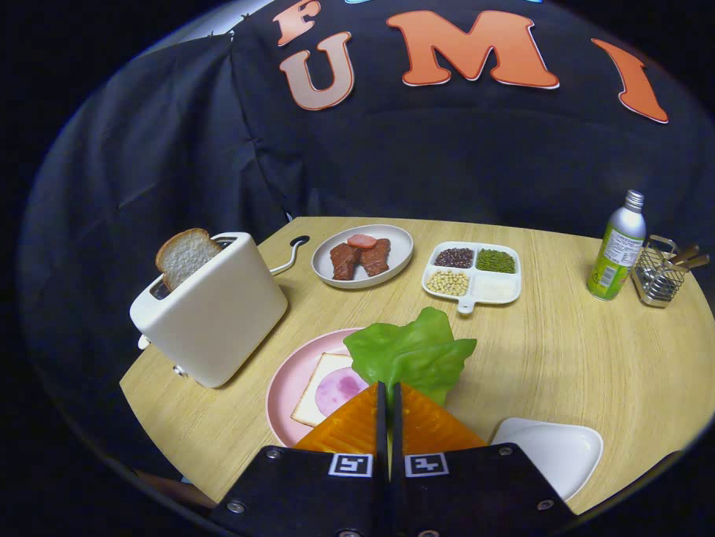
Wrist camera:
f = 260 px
Input: How distant is the white toaster at (215,309) from the pink plate at (286,392) (centimeters)? Number only.
Output: 14.8
Input: Calculate the distance from the spot at (526,330) to the round pink ham slice at (338,390). In centimeters, please. Number only.
Output: 25.6
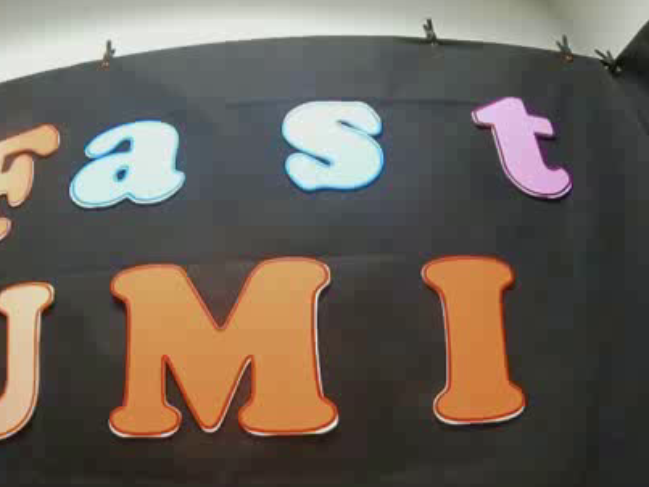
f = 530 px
Input: How distant is the spot at (171,158) from the spot at (342,321) (centimeters)? Number only.
Output: 51.7
Input: Calculate the distance from the spot at (219,286) to the spot at (242,250). In centimeters, please. Number only.
Output: 8.6
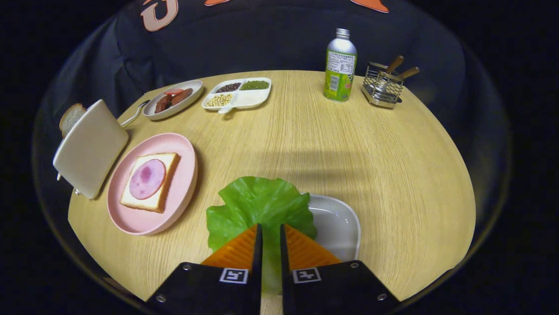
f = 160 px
Input: How distant is the pink plate at (178,193) from the white tray at (339,223) (centimeters)? Number only.
Output: 21.4
Input: Calculate the distance from the green bottle at (339,66) to the spot at (346,144). In centimeters, please. Number only.
Output: 18.5
